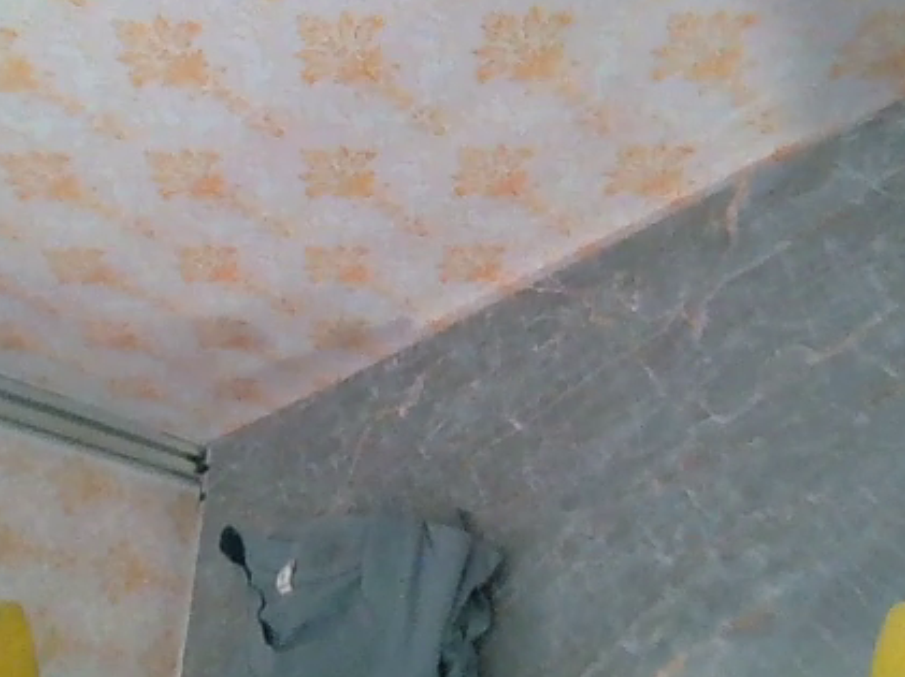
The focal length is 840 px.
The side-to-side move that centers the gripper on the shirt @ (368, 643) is 5.0 cm left.
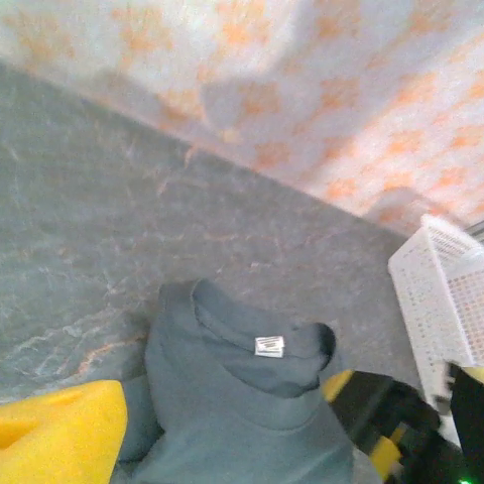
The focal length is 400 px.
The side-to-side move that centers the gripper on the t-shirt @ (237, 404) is 4.0 cm left.
